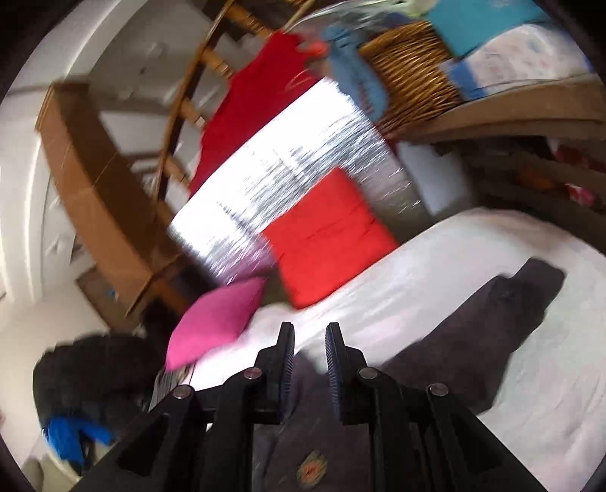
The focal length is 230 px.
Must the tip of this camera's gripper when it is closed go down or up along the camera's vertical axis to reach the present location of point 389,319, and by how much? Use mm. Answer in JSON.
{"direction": "down", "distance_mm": 74}

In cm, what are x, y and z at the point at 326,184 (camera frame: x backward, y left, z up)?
(-84.7, -7.5, 31.2)

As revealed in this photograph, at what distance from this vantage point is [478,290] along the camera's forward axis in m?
0.293

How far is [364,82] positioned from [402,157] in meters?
0.468

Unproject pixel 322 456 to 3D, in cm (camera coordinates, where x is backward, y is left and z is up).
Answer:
(-25.7, -2.3, -28.1)

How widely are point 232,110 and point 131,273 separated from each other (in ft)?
2.917

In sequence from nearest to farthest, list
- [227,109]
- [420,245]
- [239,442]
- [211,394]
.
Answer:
[239,442], [211,394], [420,245], [227,109]

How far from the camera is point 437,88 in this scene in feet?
1.064

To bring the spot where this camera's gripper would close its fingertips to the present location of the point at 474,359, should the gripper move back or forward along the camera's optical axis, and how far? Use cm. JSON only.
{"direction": "forward", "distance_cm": 8.3}

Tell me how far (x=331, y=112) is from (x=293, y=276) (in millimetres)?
635

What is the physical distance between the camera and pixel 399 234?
2.858 feet

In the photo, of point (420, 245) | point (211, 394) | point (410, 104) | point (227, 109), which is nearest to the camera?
point (211, 394)

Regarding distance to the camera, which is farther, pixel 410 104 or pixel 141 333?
pixel 141 333

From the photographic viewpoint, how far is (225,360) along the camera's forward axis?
68.0cm

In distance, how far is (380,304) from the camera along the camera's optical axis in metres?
0.510

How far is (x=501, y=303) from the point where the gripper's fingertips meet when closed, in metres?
0.281

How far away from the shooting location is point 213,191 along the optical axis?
0.914 meters

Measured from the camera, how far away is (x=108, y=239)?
84.6 centimetres

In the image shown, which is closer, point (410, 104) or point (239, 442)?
point (239, 442)

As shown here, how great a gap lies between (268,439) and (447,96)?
31.03 inches

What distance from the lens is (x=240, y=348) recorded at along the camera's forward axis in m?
0.673

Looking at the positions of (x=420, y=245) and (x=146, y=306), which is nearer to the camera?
(x=420, y=245)

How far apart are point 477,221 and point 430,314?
0.984 feet

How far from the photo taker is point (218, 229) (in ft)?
3.276

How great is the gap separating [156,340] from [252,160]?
2.886 ft

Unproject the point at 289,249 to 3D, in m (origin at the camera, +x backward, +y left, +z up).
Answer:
(-0.895, 0.066, 0.065)

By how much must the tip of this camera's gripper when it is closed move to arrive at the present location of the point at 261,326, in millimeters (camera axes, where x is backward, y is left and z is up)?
(-577, 142, -154)
